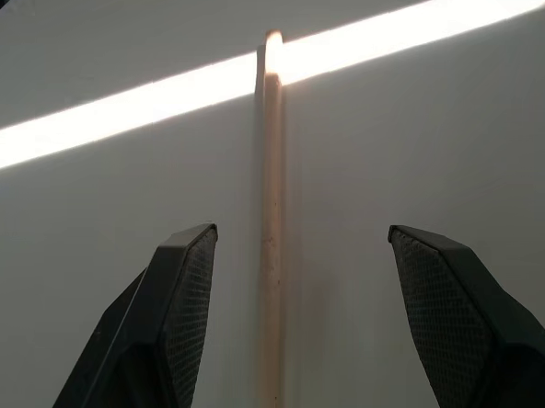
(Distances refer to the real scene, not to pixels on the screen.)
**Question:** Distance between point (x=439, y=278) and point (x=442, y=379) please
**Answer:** Approx. 2.1 cm

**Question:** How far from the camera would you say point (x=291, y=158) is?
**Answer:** Approx. 15.8 cm

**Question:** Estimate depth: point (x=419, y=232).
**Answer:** Approx. 9.2 cm

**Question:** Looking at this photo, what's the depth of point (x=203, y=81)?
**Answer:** Approx. 19.2 cm

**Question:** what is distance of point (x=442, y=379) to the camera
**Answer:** Approx. 7.3 cm

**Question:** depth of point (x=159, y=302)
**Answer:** Approx. 6.4 cm

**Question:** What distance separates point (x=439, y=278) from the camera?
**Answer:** Approx. 7.4 cm

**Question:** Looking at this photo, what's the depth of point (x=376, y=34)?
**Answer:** Approx. 18.3 cm

